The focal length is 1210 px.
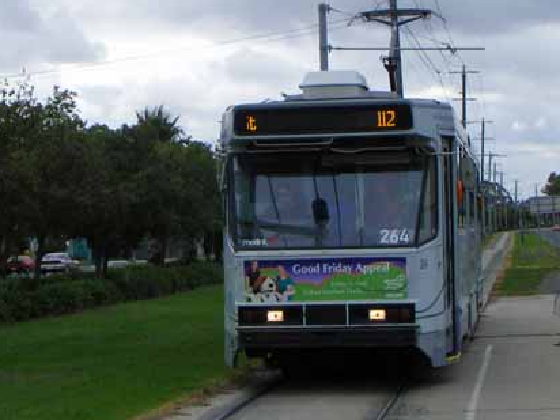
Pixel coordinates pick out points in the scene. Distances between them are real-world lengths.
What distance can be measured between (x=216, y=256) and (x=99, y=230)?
2927cm

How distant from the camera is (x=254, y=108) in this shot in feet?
47.2

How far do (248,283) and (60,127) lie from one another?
51.5ft

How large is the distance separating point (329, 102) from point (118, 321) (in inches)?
555

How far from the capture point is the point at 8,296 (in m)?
27.8

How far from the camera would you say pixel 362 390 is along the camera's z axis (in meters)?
15.2

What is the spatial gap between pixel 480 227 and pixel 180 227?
70.1 ft

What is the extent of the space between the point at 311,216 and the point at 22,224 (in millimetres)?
15800

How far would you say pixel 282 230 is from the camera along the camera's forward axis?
14.5 m

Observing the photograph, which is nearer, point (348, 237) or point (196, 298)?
point (348, 237)

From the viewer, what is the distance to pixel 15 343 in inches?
854

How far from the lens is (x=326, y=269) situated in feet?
46.5

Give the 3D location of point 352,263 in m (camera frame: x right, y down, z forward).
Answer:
(0.85, 0.62, 14.14)

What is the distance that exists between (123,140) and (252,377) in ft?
82.0

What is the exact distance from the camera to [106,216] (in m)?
33.3

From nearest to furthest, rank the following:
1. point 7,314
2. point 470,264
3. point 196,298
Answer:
point 470,264 → point 7,314 → point 196,298

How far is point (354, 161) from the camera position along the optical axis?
14450 mm

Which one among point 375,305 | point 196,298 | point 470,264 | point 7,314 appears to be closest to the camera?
point 375,305

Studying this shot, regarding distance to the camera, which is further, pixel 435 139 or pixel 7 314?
pixel 7 314

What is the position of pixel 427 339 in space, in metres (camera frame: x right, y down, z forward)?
(1.72, 1.50, 14.12)

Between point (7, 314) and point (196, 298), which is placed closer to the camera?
point (7, 314)

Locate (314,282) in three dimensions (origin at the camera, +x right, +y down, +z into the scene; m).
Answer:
(0.41, 0.84, 14.20)

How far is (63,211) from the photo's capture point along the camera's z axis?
2966cm
